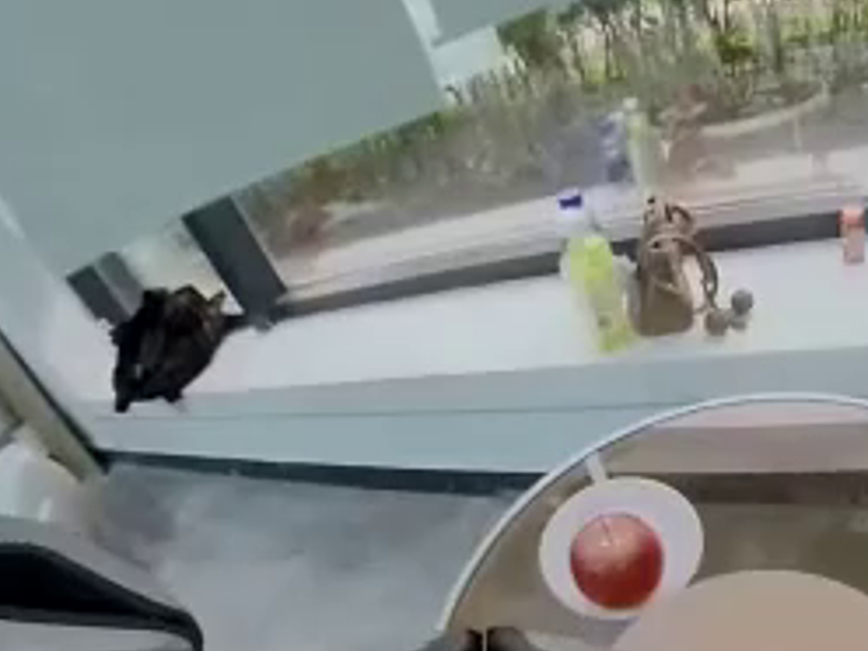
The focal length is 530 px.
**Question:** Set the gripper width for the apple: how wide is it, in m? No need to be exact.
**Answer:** about 0.08 m

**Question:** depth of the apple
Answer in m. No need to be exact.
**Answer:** about 0.42 m

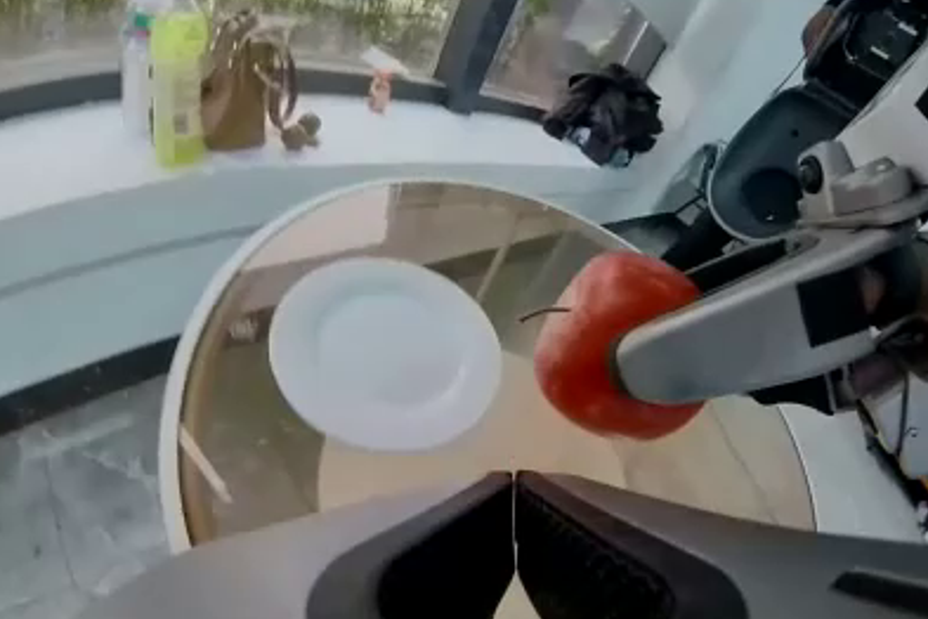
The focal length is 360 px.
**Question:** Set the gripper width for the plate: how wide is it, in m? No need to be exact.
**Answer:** about 0.15 m

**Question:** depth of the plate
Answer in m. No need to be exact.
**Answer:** about 0.22 m

